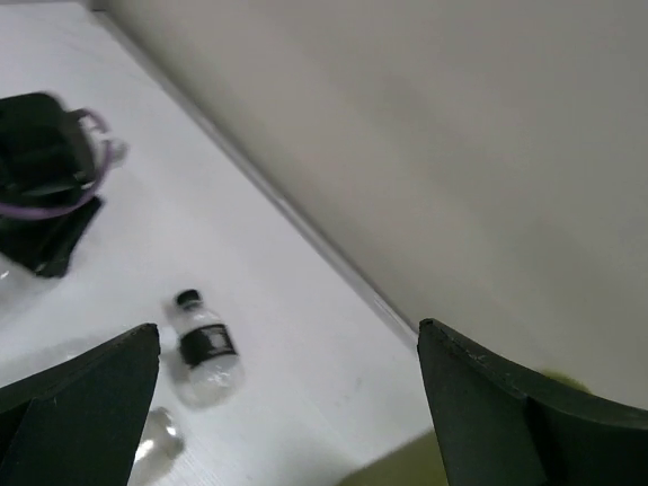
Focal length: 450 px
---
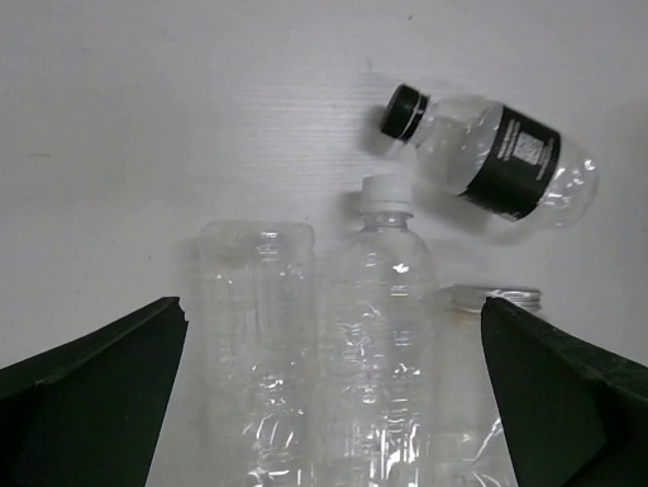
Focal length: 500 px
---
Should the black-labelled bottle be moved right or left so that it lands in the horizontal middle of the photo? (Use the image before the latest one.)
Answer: right
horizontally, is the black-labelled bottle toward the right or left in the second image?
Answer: right
